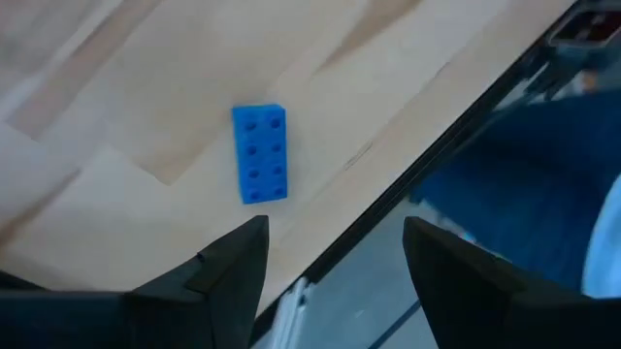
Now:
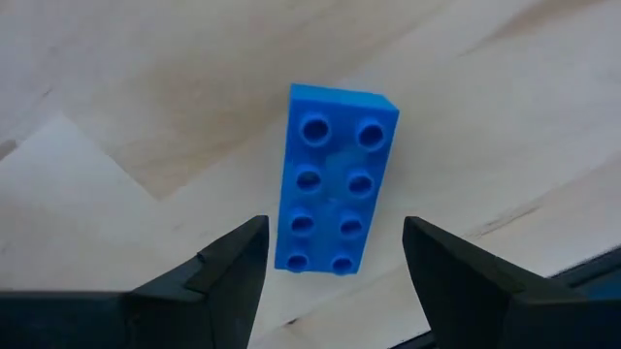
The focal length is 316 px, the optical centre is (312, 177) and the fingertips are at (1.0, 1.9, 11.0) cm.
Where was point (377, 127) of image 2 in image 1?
[277, 119]
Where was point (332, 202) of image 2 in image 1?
[265, 159]
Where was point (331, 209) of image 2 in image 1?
[266, 163]
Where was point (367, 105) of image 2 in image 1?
[268, 108]
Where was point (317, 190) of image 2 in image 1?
[256, 155]
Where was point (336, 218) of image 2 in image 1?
[269, 167]
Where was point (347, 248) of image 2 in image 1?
[279, 182]
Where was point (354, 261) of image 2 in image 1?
[284, 188]
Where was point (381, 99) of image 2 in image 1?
[276, 105]
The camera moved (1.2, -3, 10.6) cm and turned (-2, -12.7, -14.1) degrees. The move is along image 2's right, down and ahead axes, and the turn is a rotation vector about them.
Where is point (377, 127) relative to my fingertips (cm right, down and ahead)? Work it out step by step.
Same point in image 1: (277, 119)
Lens distortion: small, but there's too little parallax to triangulate reliably
Estimated depth ~ 9.1 cm
Right of the camera = (x - centre x) * depth / focal length = (377 - 312) * 9.1 / 316 = 1.9 cm
Down from the camera = (y - centre y) * depth / focal length = (127 - 177) * 9.1 / 316 = -1.4 cm
From the fingertips = (right, down, depth) - fingertips = (1.9, -1.4, 9.1) - (1.0, 1.9, 11.0) = (0.9, -3.3, -1.9) cm
Would closing now pinch that exact spot? no
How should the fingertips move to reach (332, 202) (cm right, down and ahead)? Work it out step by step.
Same point in image 1: (265, 159)
Lens distortion: small
With the camera's turn undone = (265, 159) rotated by (2, 12.7, 14.1) degrees = (342, 146)
Parallax in y = 146 - 202 = -56 px
Pixels from centre = 146 - 177 = -31 px
Depth = (focal length * move down - pixels from centre * move ahead) / parallax = (316 * (-3) - (-31) * 10.6) / (-56) = (-948 - (-328.6)) / (-56) = -619.4 / (-56) = 11.1 cm
Right of the camera = (x - centre x) * depth / focal length = (332 - 312) * 11.1 / 316 = 0.7 cm
Down from the camera = (y - centre y) * depth / focal length = (202 - 177) * 11.1 / 316 = 0.9 cm
From the fingertips = (right, down, depth) - fingertips = (0.7, 0.9, 11.1) - (1.0, 1.9, 11.0) = (-0.3, -1.0, 0.1) cm
Would closing now pinch that exact spot? yes
